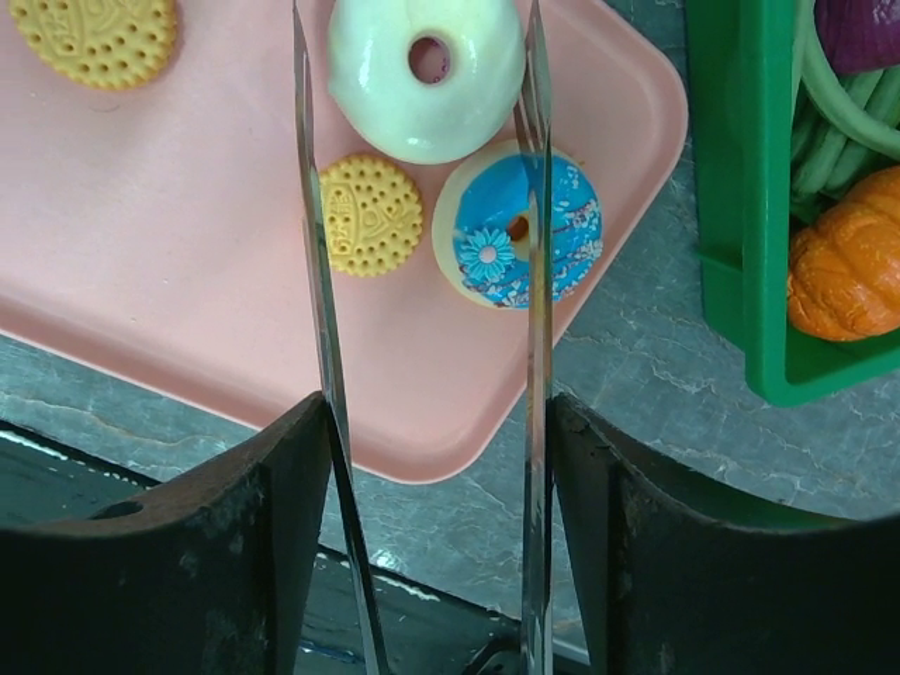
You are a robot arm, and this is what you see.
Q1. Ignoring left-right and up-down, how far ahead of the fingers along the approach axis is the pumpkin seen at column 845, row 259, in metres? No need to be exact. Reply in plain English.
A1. The pumpkin seen at column 845, row 259 lies ahead of the gripper tips, along the gripper axis, by 0.07 metres.

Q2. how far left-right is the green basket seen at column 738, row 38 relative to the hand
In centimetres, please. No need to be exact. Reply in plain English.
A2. For the fingers to line up with the green basket seen at column 738, row 38, the hand should shift 11 centimetres right.

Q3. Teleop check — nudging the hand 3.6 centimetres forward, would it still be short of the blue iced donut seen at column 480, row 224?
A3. Yes.

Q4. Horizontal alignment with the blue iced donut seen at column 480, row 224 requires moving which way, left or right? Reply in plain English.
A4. To grasp the blue iced donut seen at column 480, row 224, the jaws have to slide right.

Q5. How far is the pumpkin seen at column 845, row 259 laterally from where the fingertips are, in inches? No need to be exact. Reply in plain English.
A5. The off-center distance of the pumpkin seen at column 845, row 259 from the gripper centerline is 6 inches right.

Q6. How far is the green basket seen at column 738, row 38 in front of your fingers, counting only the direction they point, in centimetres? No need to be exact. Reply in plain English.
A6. Only counting the approach direction, the green basket seen at column 738, row 38 is forward of the fingertip plane by 12 centimetres.

